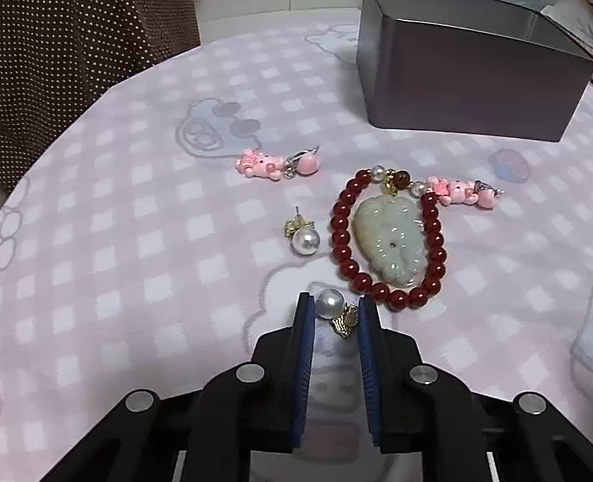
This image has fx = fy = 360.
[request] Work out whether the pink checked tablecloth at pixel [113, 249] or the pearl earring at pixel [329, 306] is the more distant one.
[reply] The more distant is the pink checked tablecloth.
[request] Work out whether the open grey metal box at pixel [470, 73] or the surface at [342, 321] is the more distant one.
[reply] The more distant is the open grey metal box at pixel [470, 73].
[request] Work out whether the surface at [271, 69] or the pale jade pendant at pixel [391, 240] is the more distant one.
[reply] The more distant is the surface at [271, 69].
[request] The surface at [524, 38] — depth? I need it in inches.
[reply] 8.3 in or so.
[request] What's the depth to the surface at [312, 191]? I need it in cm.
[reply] Roughly 17.0 cm from the viewpoint.
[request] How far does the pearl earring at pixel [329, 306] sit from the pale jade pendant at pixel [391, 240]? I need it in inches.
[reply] It comes to 1.5 in.
